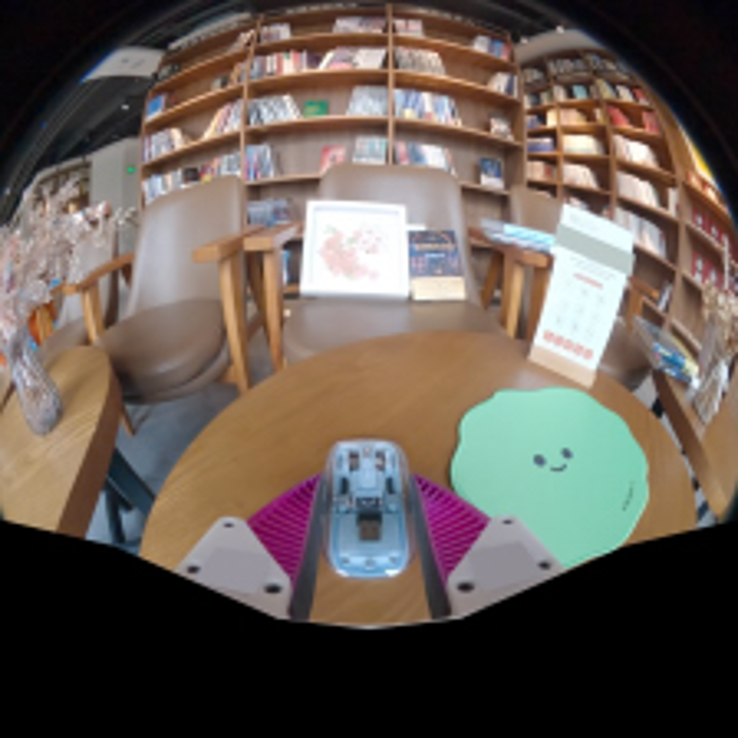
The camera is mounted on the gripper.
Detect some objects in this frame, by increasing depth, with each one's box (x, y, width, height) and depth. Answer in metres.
- green mouse pad: [451, 389, 198, 178], 0.213 m
- white desk calendar: [530, 204, 103, 181], 0.247 m
- brown leather chair: [69, 178, 191, 227], 0.609 m
- white framed picture: [300, 201, 109, 99], 0.758 m
- dark blue book: [409, 231, 56, 69], 0.767 m
- brown leather chair: [283, 165, 218, 197], 0.786 m
- dark blue book: [481, 158, 23, 30], 1.446 m

